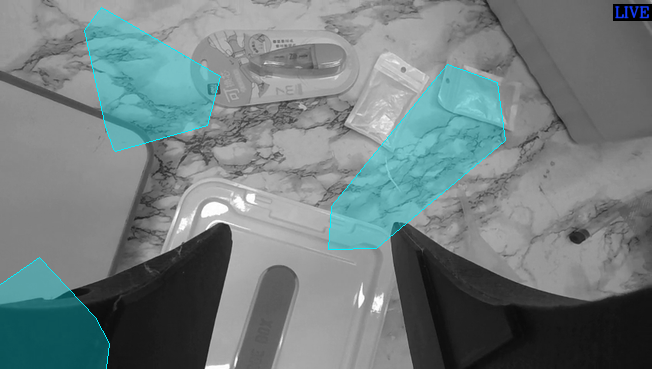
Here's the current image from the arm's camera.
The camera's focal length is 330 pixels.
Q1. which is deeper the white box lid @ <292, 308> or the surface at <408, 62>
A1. The surface at <408, 62>.

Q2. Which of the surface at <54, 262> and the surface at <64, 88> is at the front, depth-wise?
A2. The surface at <54, 262>.

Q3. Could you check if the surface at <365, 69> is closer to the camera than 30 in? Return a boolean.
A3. True

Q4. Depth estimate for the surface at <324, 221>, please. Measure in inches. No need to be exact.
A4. 13 in.

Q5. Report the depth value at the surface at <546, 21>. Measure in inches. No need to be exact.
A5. 13 in.

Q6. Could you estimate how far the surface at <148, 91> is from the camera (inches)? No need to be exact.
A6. 13 in.

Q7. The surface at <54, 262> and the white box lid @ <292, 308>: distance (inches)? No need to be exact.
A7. 7 in.

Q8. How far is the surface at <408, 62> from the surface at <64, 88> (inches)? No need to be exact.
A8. 14 in.

